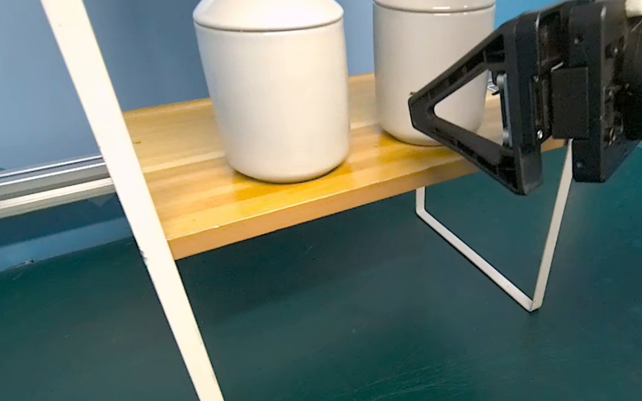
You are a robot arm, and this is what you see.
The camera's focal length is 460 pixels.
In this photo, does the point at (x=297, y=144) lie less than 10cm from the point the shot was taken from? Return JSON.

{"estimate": false}

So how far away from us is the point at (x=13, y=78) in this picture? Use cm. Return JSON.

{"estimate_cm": 50.2}

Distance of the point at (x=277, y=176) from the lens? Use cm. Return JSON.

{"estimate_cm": 26.8}

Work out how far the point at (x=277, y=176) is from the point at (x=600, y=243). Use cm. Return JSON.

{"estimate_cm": 38.0}

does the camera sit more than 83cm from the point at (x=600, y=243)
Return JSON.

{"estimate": false}

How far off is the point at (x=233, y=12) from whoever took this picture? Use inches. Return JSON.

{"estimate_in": 9.5}

